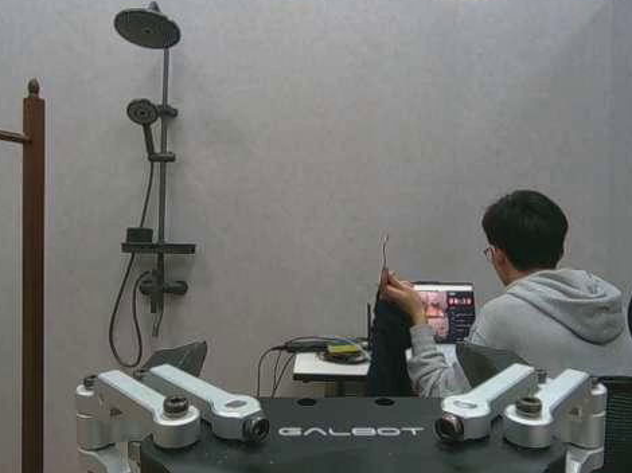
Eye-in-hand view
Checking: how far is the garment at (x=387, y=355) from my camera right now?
4.3 feet.
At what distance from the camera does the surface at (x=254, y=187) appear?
7.1 feet.
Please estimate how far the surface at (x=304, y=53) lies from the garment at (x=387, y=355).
4.5 feet.
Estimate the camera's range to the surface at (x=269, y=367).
7.1 feet.
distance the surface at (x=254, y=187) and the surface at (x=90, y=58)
2.9 feet.
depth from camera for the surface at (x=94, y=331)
7.1 feet.
